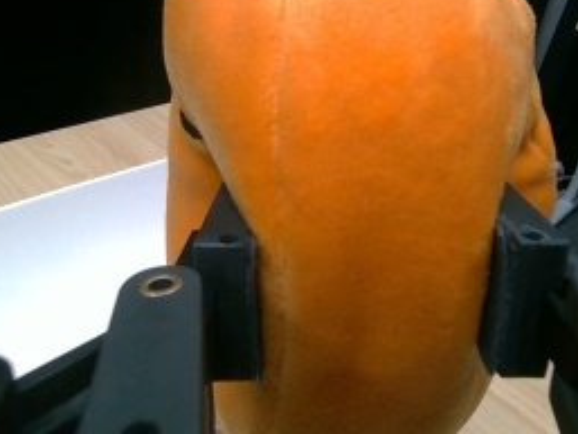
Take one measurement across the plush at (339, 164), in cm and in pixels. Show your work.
Physical size ≈ 7.7 cm
Opposite edges: (169, 164), (552, 164)
Size in the image = 552 − 169 = 383 px
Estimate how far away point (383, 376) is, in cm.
8.0
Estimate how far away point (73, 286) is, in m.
0.327
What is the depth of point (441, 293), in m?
0.076
